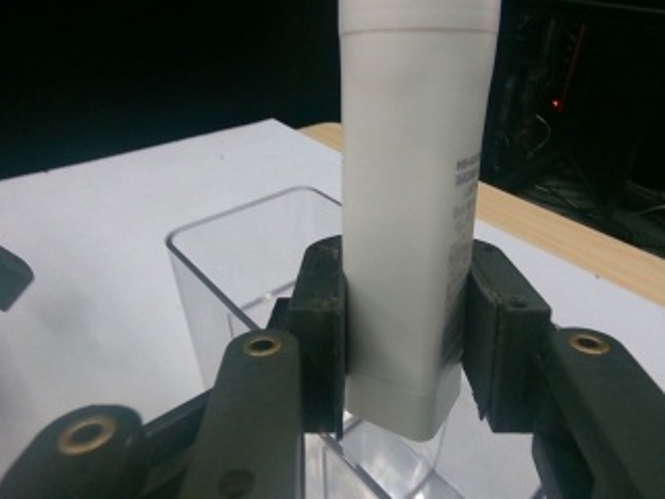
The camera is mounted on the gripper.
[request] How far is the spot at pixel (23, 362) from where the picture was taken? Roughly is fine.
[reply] 10 inches
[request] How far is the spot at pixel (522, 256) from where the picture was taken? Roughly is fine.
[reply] 13 inches
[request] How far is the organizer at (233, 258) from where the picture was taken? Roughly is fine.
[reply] 7 inches
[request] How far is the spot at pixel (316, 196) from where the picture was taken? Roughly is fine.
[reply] 7 inches
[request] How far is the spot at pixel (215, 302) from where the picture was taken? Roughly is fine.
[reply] 5 inches
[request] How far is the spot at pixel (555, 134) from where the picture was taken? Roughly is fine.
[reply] 78 inches
